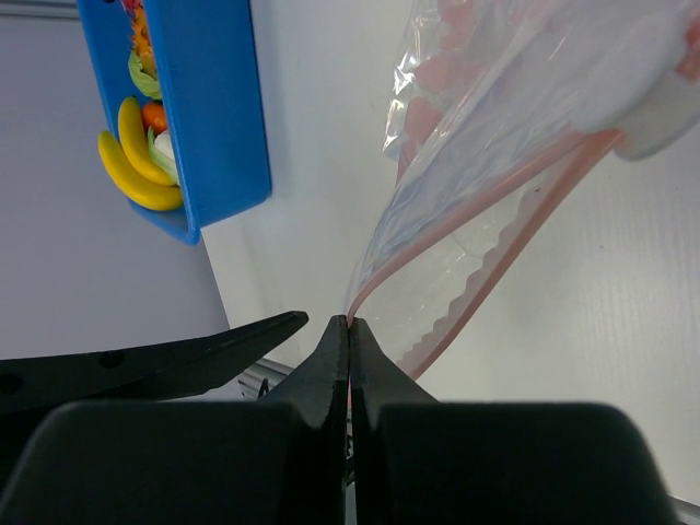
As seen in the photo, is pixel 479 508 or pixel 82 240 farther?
pixel 82 240

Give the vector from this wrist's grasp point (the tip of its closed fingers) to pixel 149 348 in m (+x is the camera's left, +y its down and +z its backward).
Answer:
(0.083, 0.014, -0.027)

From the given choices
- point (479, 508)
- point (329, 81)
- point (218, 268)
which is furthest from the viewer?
point (218, 268)

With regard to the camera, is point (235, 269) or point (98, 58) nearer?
point (98, 58)

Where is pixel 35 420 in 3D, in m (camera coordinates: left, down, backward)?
(0.113, 0.054, -0.150)

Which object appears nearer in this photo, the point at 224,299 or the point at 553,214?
the point at 553,214

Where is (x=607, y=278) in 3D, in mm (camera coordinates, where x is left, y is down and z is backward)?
(-162, 7, -272)

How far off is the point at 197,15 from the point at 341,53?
172mm

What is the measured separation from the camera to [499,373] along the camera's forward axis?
1.196 ft

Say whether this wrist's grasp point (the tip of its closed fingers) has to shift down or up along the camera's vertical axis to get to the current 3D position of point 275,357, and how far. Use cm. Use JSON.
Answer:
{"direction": "down", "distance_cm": 13.7}

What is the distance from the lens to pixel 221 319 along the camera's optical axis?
91.4cm

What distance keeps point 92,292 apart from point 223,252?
0.819 ft

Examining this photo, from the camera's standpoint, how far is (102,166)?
0.787 m

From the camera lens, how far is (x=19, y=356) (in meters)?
0.711

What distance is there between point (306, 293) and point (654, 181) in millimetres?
430

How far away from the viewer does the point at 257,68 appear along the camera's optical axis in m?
0.521

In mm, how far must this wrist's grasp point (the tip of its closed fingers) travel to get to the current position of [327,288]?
393

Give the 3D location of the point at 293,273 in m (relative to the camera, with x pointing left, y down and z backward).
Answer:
(0.085, 0.009, -0.601)

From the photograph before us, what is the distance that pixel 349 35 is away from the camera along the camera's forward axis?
38.6 cm

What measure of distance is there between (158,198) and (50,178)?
0.292m

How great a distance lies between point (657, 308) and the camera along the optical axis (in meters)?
0.254

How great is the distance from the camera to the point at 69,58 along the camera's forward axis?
29.83 inches

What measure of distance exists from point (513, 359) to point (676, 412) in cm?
11.2

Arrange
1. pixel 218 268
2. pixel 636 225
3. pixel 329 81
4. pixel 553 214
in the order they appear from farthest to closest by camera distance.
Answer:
1. pixel 218 268
2. pixel 329 81
3. pixel 553 214
4. pixel 636 225

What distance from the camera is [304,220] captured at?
1.761ft

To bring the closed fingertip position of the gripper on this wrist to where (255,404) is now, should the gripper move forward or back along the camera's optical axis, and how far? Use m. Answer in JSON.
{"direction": "back", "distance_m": 0.115}

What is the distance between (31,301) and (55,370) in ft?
2.353
